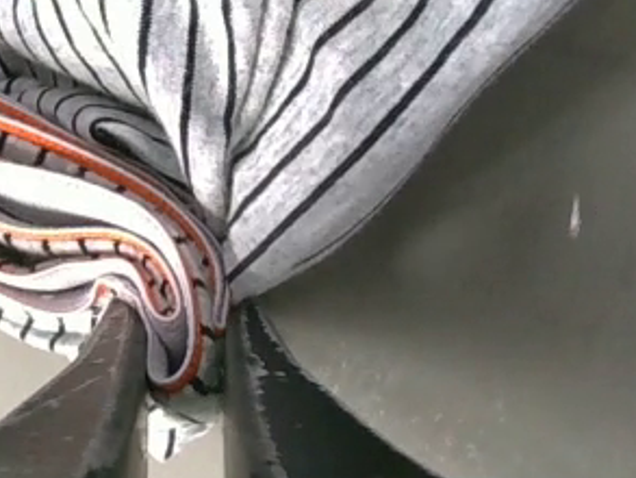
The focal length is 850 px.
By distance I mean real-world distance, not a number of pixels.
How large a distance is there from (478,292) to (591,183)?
24 mm

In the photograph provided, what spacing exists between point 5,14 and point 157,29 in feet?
0.114

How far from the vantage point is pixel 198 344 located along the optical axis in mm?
122

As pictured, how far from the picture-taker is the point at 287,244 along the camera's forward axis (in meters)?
0.118

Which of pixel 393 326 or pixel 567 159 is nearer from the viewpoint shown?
pixel 567 159

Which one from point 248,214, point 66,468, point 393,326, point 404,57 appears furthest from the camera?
point 393,326

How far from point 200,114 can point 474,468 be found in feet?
0.244

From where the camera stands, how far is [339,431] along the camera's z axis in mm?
88

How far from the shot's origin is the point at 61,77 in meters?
0.129

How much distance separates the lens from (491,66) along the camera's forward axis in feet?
0.308

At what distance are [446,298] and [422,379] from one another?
16 mm

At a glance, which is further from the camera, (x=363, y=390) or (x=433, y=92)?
(x=363, y=390)

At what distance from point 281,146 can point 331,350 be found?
50mm

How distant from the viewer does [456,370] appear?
0.138 metres

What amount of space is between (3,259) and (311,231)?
54 mm

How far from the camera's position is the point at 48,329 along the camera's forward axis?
0.459 feet

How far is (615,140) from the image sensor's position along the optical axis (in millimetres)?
112

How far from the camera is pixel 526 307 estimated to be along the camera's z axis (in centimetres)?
12.7

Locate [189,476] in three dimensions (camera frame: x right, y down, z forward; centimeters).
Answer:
(-2.8, 5.1, 18.3)

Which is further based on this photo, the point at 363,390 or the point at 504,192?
the point at 363,390

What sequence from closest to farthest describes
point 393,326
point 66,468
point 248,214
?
point 66,468
point 248,214
point 393,326

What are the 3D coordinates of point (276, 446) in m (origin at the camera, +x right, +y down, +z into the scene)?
(-0.004, 0.020, 0.083)

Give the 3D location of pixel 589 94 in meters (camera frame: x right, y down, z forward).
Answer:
(0.034, -0.018, 0.111)
